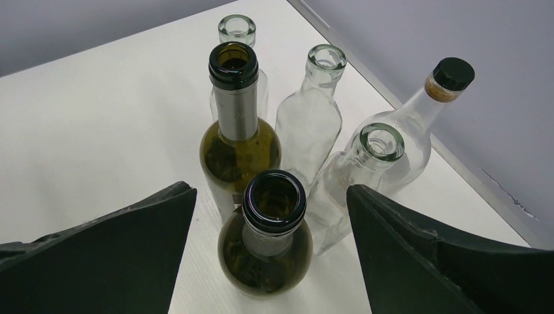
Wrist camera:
If I crop a thin strip at a time from the left side, which of the olive-green wine bottle seen at (x=239, y=146) or the black cap seen at (x=453, y=72) stays in the picture longer? Answer: The black cap.
If the frame stays fixed, which way must the picture move to put the black cap seen at (x=453, y=72) in the centre, left or right? Answer: Left.
Ranking the objects by how close they appear to the image's bottom edge, closest first, does the olive-green wine bottle seen at (x=239, y=146) rank above the black cap seen at (x=453, y=72)? Answer: Yes.
